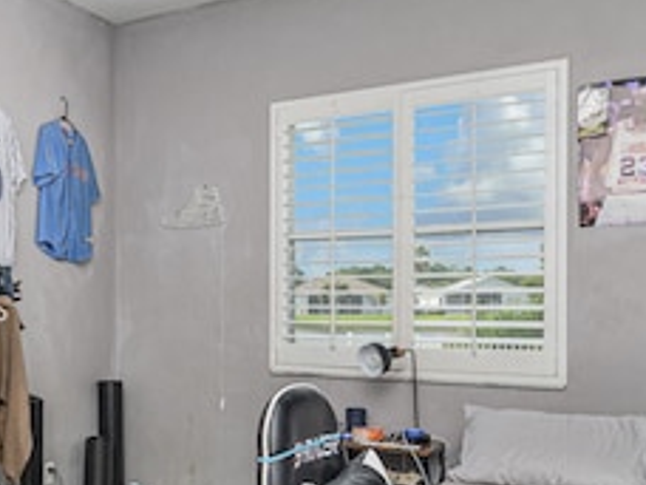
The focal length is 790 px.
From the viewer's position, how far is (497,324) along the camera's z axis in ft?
12.7

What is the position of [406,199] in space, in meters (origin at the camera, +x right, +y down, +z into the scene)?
(0.35, -0.19, 4.08)

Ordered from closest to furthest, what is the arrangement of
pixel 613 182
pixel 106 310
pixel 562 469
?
pixel 562 469 → pixel 613 182 → pixel 106 310

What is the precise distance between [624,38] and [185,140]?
2.10 metres

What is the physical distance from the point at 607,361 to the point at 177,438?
7.01 ft

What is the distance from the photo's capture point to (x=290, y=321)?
13.8 ft

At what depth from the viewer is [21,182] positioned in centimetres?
381

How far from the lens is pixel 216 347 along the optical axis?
434cm

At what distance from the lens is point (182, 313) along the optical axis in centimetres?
442

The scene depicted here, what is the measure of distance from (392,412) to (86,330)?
1.69m

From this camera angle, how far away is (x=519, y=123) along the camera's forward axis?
3942mm

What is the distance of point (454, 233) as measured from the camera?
3975mm

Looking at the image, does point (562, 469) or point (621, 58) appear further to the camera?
point (621, 58)

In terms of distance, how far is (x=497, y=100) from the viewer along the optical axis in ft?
13.1

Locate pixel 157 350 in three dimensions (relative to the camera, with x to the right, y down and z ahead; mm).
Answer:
(-956, 618, 4447)

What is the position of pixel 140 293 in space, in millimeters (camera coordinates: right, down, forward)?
(-1069, 294, 4511)

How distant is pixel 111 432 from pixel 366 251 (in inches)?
66.8

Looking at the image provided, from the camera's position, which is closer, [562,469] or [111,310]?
[562,469]

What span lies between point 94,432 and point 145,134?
69.3 inches

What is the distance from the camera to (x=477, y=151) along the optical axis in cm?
399

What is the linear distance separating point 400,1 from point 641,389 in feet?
6.79

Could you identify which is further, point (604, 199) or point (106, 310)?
point (106, 310)

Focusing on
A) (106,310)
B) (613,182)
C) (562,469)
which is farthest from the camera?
(106,310)
